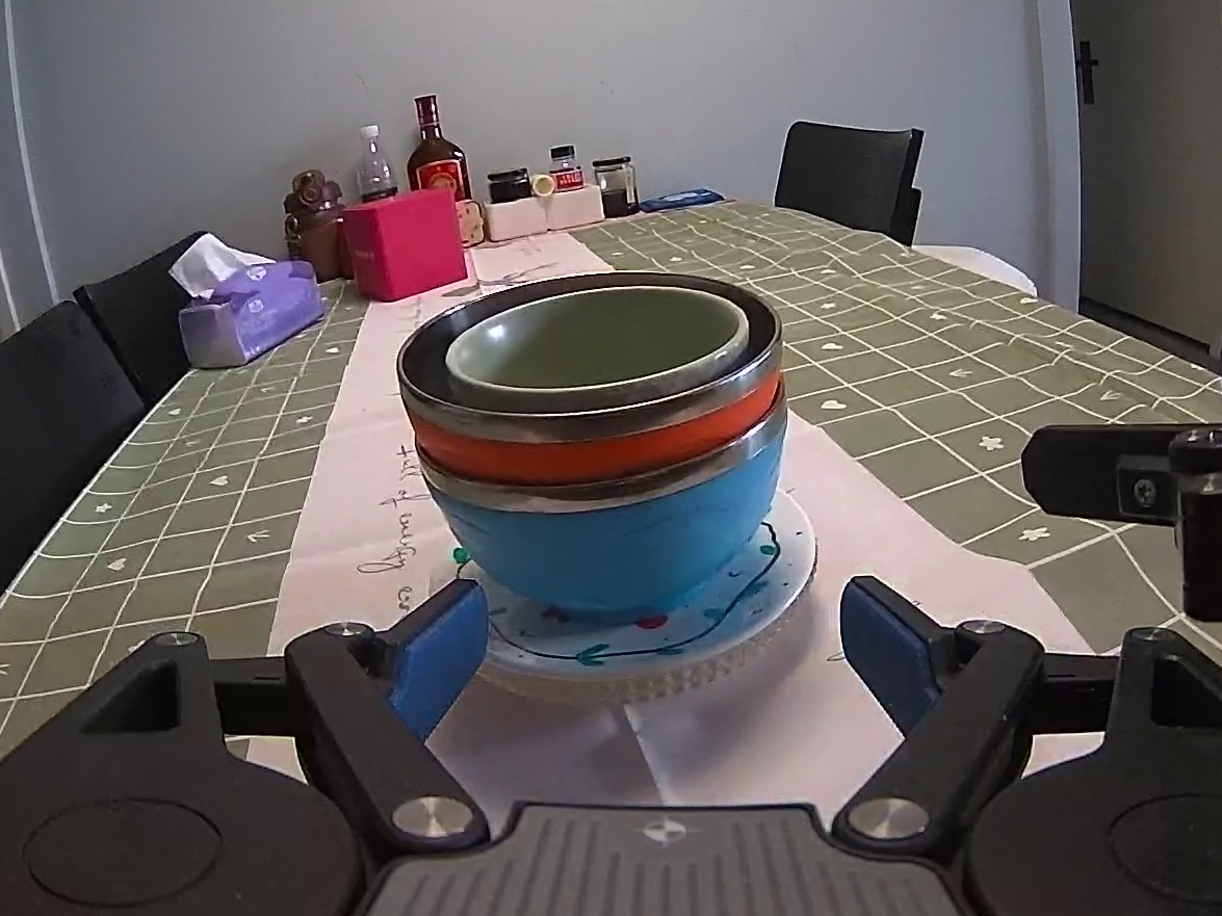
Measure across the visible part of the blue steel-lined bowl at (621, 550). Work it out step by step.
Real span ≈ 9.9 cm
Edges: (466, 549), (773, 497)
Span in pixels = √((773 − 466)² + (549 − 497)²) = 311 px
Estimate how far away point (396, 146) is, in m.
1.19
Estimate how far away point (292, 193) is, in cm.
106.9
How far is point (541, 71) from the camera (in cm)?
122.0
